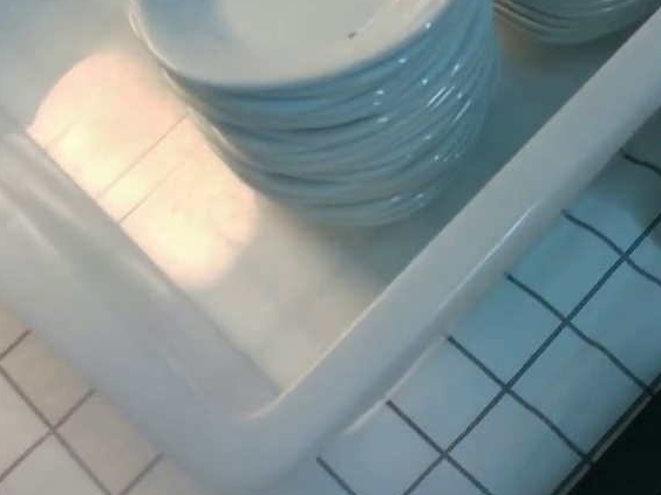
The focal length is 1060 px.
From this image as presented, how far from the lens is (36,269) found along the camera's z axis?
375 millimetres

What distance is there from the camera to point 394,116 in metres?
0.393

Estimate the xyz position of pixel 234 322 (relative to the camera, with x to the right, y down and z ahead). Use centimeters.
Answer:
(-4.5, 3.5, 50.1)

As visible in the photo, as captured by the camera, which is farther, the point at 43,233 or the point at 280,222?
the point at 280,222

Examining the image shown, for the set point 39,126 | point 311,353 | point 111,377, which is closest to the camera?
point 111,377

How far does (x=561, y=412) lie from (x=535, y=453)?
2.1cm

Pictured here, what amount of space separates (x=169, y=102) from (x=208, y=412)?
0.251 m

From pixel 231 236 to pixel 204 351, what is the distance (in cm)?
6.0

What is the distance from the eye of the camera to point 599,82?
345 millimetres

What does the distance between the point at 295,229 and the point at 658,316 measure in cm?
17.2

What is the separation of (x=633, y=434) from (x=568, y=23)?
182 millimetres

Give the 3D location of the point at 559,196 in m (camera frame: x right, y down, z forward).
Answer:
(0.074, -0.017, 0.341)

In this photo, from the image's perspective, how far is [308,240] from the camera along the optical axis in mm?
505

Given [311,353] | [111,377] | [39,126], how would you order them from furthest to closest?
[39,126] → [311,353] → [111,377]

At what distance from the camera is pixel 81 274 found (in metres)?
0.373

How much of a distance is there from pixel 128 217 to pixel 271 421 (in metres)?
0.231

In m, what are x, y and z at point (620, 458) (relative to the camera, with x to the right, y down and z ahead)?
(0.114, 0.083, 0.415)

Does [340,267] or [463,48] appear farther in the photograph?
[340,267]

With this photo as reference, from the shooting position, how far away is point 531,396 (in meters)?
0.458

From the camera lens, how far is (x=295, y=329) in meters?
0.492

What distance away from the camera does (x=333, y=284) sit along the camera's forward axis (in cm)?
49.4

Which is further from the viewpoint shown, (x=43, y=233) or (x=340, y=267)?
(x=340, y=267)

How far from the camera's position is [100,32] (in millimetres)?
578
